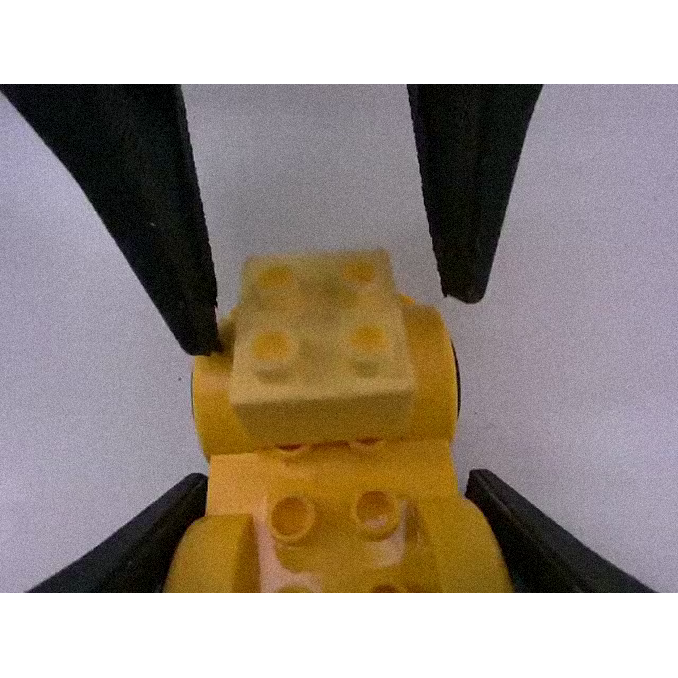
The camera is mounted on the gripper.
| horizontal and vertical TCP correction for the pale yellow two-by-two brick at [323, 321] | left: 4 mm; up: 41 mm |
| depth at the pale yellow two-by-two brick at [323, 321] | 81 mm |
